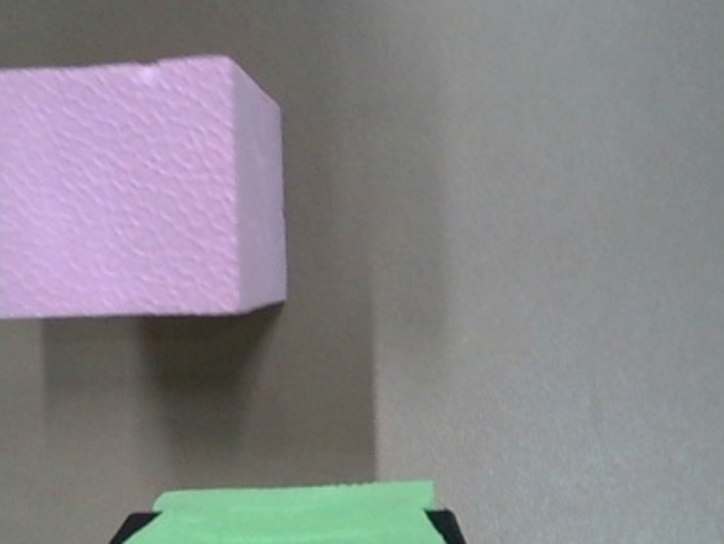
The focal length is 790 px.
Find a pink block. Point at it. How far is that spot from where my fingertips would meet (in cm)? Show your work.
Where the fingertips would meet: at (291, 543), depth ≈ 16.4 cm
Pink block: at (138, 193), depth ≈ 18.3 cm
Ahead = object depth − fingertip depth = 18.3 − 16.4 = 1.9 cm
Right of the fingertips ≈ -3.7 cm
Down from the fingertips ≈ -7.4 cm
Total distance = √(ahead² + right² + down²) = √(1.9² + (-3.7)² + (-7.4)²) = 8.5 cm
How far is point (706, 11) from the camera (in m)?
0.23
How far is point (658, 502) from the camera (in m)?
0.23
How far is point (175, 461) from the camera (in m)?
0.24
